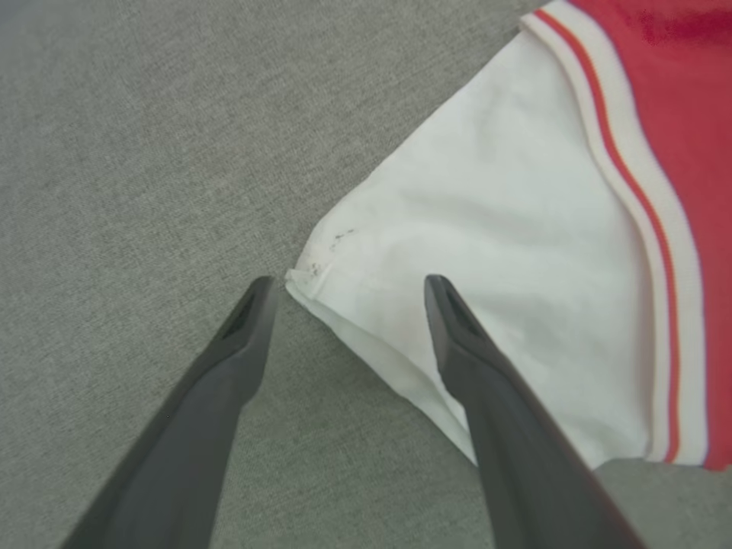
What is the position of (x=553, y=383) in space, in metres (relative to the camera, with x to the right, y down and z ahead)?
(0.062, 0.036, 0.129)

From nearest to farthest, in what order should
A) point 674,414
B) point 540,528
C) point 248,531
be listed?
1. point 540,528
2. point 674,414
3. point 248,531

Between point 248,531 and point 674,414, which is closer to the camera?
point 674,414

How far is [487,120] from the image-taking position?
0.130 metres

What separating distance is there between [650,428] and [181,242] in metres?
0.175

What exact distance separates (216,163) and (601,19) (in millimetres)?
143

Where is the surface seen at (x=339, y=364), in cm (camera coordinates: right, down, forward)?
(-1.0, 3.3, 13.8)

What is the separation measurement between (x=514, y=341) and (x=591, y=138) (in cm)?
7.2

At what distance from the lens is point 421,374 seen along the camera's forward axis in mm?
134

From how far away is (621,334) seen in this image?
0.411 feet

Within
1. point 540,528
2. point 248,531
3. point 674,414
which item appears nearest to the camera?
point 540,528

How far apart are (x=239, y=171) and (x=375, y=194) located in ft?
0.178

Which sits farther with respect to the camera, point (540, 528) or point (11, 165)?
point (11, 165)

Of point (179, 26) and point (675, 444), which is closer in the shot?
point (675, 444)

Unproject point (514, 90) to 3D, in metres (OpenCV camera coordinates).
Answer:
(0.051, -0.064, 0.130)

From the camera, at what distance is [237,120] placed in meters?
0.141

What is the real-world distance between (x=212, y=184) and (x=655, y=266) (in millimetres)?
155

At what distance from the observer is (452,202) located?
0.129m

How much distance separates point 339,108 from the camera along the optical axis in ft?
0.454

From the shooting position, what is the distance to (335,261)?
0.132 metres

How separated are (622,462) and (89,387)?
0.669 ft

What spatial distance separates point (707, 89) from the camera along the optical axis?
0.124 metres

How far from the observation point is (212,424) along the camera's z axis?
6.5 cm
